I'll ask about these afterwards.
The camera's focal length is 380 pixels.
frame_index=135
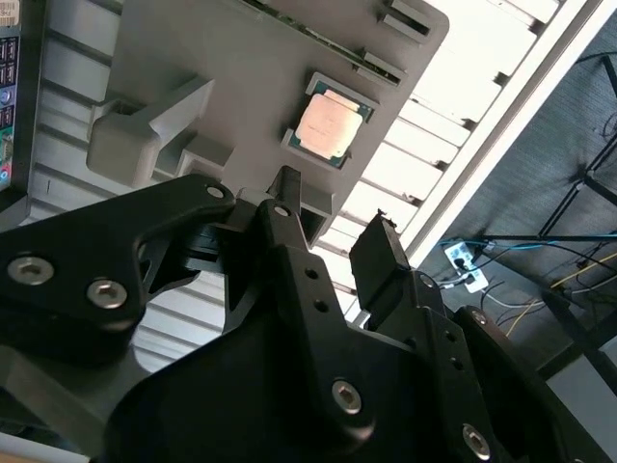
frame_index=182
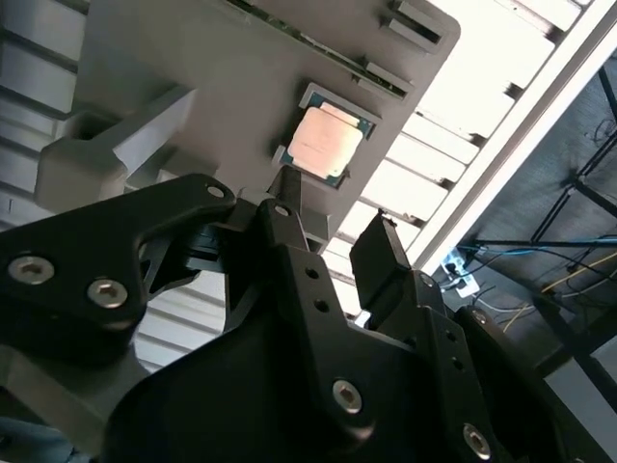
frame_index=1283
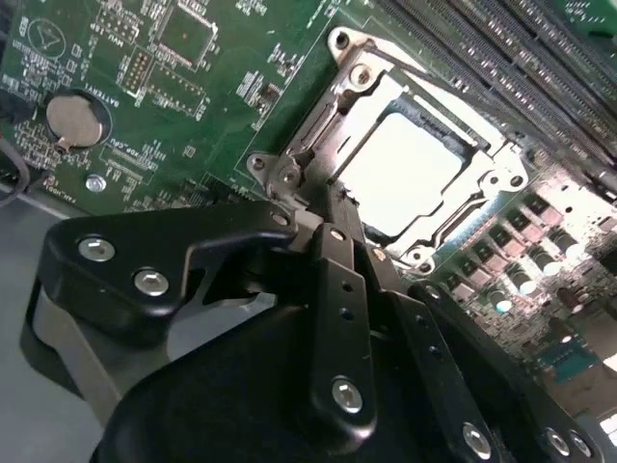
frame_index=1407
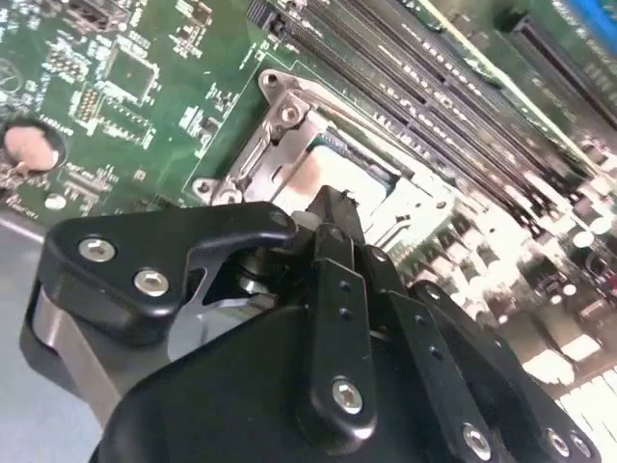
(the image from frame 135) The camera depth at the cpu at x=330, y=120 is 29 cm.
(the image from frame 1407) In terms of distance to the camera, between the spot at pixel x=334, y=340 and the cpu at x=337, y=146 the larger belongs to the cpu at x=337, y=146.
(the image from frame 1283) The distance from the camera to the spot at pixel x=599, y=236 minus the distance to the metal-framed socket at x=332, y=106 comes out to 4 cm.
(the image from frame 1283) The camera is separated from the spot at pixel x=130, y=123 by 15 cm.
